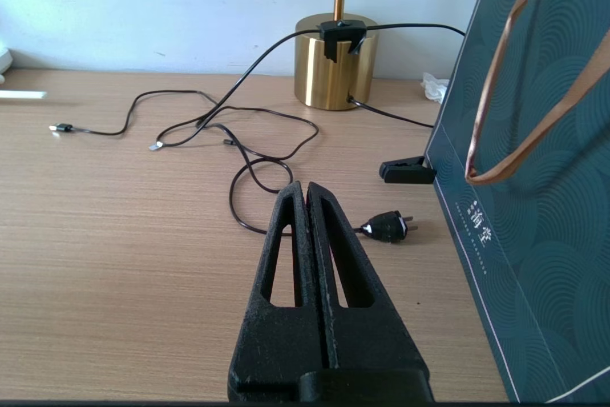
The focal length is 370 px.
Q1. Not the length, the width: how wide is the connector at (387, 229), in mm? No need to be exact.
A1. 31

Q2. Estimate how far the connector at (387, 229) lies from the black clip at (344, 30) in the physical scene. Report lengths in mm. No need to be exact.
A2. 278

